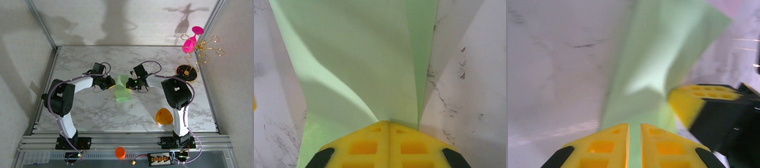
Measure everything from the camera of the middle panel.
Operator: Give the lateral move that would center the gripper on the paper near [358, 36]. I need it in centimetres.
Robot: 1.7 cm left
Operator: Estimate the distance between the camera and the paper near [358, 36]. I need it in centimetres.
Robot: Roughly 9.4 cm
